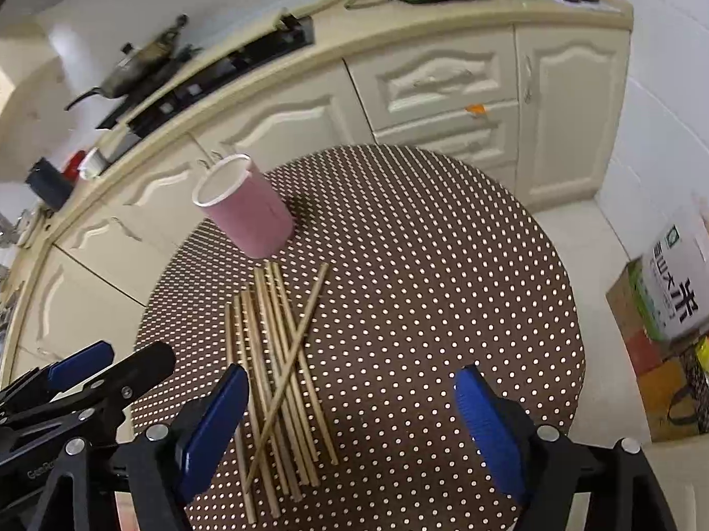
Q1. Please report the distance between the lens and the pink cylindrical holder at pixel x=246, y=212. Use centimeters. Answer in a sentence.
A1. From the lens, the pink cylindrical holder at pixel x=246, y=212 is about 32.3 cm away.

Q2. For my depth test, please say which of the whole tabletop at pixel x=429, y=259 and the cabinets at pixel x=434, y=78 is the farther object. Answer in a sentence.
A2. In terms of distance to the camera, between the whole tabletop at pixel x=429, y=259 and the cabinets at pixel x=434, y=78 the larger belongs to the cabinets.

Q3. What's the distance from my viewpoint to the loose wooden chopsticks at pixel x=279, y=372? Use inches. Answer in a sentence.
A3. The loose wooden chopsticks at pixel x=279, y=372 is at a depth of 11.6 in.

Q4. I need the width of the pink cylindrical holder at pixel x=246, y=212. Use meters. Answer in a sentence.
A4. The true width of the pink cylindrical holder at pixel x=246, y=212 is 0.075 m.

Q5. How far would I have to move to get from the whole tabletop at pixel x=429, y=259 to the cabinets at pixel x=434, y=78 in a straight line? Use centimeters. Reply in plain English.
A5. Straight-line distance, the whole tabletop at pixel x=429, y=259 to the cabinets at pixel x=434, y=78: 53.2 cm.

